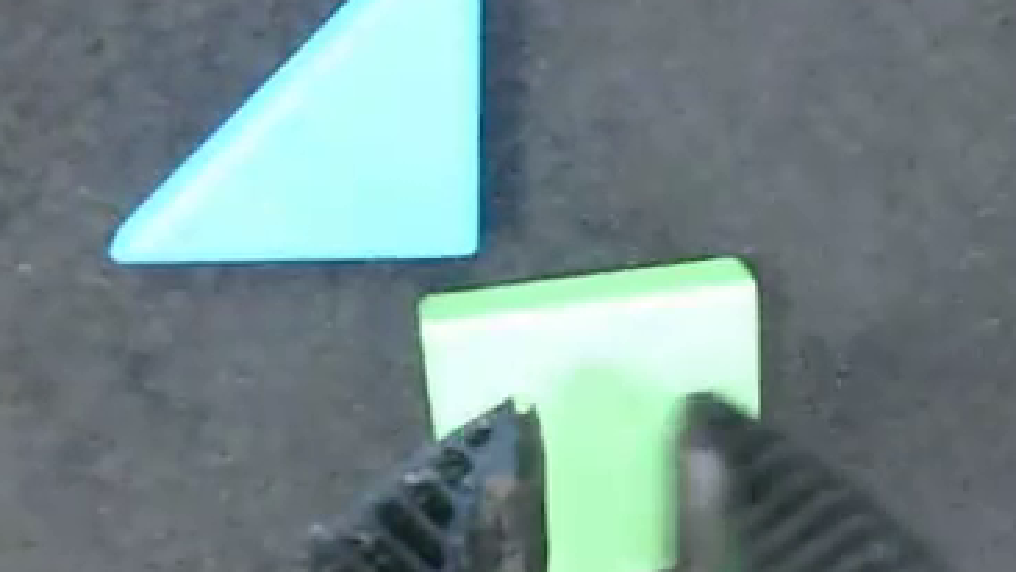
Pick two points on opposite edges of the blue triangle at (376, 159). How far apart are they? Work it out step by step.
Real size ≈ 2.6 cm
Endpoints: (283, 65), (470, 255)
Apparent size = √((470 − 283)² + (255 − 65)²) = 267 px
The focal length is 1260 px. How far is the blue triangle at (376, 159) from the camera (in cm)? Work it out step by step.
Depth = focal length × real size / apparent size = 1260 × 2.6 / 267 = 12.3 cm
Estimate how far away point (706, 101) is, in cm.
13.5
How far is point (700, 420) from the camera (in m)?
0.124
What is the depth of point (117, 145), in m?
0.123
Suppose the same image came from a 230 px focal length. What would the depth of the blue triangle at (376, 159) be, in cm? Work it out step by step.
Depth = focal length × real size / apparent size = 230 × 2.6 / 267 = 2.2 cm
